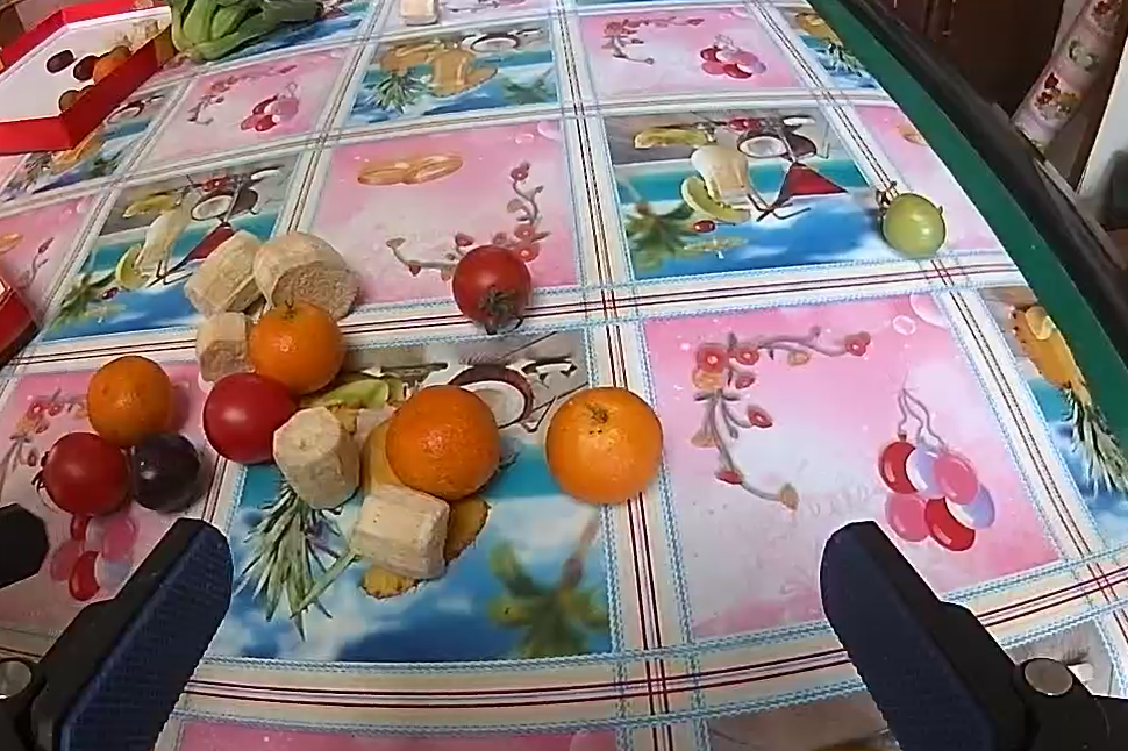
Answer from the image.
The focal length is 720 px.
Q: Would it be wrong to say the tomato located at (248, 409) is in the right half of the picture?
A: yes
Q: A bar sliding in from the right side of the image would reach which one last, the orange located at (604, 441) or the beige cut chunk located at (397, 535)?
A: the beige cut chunk
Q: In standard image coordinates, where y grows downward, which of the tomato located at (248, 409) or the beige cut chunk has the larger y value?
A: the beige cut chunk
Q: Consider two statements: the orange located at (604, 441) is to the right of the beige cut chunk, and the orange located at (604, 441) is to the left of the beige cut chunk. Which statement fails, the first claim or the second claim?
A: the second claim
